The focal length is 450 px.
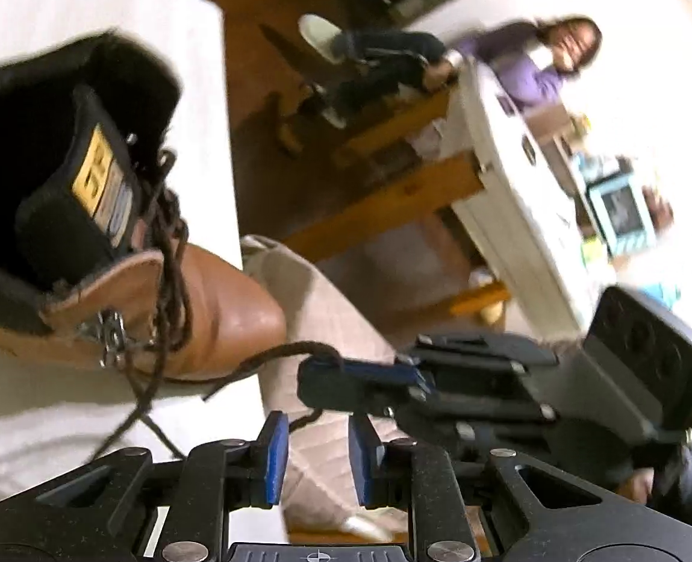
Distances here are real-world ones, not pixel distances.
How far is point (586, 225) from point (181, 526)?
2.662 m

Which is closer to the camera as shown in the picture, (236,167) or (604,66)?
(236,167)

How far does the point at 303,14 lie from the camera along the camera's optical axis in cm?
217.2

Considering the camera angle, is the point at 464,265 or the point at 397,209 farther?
the point at 464,265

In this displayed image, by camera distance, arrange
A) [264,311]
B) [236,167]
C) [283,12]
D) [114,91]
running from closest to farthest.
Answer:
1. [114,91]
2. [264,311]
3. [236,167]
4. [283,12]

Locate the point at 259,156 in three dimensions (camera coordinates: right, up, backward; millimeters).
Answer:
(-295, 439, -1523)

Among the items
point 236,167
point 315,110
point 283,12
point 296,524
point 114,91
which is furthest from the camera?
point 283,12

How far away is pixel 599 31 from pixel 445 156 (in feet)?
3.863

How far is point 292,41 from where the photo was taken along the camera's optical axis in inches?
77.42

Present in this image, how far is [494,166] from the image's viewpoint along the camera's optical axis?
0.967 m

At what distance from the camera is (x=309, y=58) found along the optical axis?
2.018 m

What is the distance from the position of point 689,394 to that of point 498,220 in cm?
94.5

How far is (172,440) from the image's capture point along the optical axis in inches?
11.79

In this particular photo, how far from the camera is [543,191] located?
129.9 cm

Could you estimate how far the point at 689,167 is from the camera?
6.837 feet

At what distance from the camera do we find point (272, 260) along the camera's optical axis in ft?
2.968

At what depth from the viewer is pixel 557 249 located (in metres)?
1.185

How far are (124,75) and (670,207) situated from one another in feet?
9.546

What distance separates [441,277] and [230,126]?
1.314 metres

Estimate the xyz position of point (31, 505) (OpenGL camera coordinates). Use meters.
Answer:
(-0.054, -0.038, -0.057)

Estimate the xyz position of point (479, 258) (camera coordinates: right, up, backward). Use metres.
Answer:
(0.820, 0.147, -2.696)

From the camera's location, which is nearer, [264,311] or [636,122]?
[264,311]

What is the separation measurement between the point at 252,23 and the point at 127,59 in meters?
1.975
